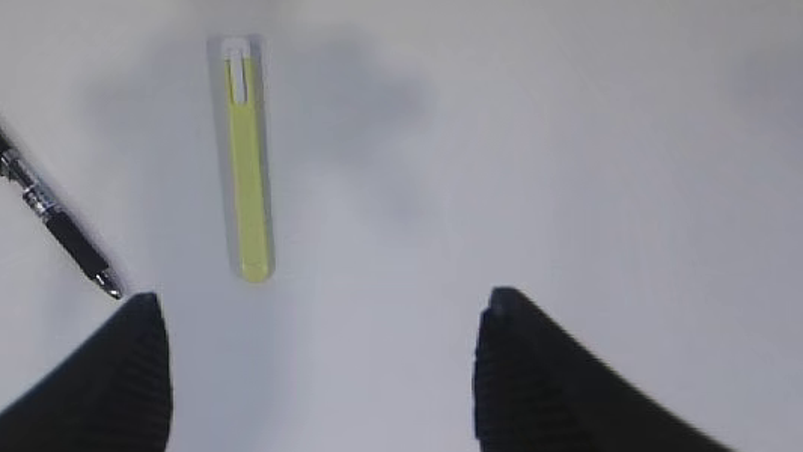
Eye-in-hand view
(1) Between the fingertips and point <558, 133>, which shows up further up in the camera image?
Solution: Point <558, 133> is further up in the camera image.
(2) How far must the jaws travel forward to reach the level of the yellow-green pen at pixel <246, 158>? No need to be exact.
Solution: For the fingertips to be even with the yellow-green pen at pixel <246, 158>, the arm must advance 25 cm.
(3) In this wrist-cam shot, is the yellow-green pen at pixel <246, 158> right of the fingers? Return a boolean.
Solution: False
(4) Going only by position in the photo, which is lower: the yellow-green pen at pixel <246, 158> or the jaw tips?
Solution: In the photo, the jaw tips appear lower than the yellow-green pen at pixel <246, 158>.
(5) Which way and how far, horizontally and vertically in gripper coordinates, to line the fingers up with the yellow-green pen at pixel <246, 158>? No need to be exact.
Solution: To center the yellow-green pen at pixel <246, 158> on the tool axis, the gripper moves 3 cm to the left and 9 cm down.
